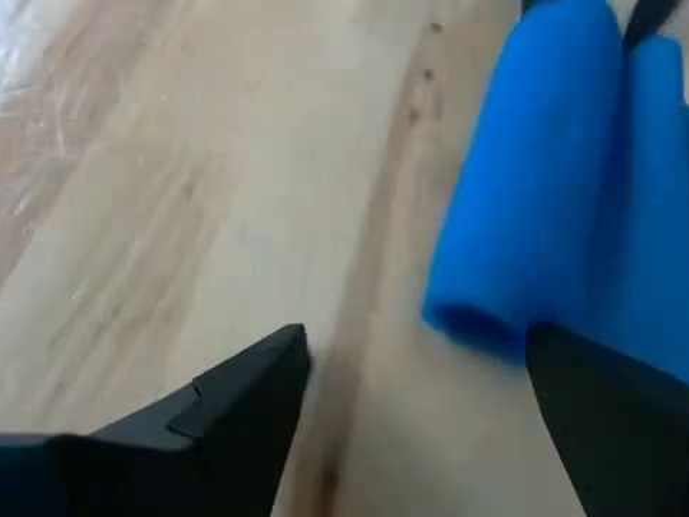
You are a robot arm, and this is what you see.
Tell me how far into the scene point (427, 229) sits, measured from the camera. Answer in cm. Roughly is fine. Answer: approx. 13 centimeters
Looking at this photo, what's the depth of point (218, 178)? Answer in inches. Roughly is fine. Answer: approx. 5 inches
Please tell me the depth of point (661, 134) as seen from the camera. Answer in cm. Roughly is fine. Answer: approx. 14 centimeters
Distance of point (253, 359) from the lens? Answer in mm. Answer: approx. 83 millimeters
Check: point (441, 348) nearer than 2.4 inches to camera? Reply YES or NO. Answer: NO
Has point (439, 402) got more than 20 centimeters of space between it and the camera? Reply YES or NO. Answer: NO
